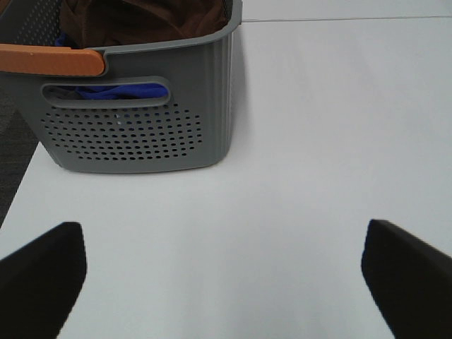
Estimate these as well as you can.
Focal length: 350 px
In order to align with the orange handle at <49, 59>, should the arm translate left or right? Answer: left
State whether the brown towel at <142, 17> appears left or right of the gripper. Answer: left
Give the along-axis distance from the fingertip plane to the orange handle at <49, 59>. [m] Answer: 0.208 metres
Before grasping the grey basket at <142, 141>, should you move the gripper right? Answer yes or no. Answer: no
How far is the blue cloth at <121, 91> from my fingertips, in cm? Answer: 26.7 centimetres
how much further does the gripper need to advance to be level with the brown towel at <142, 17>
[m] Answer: 0.423 metres
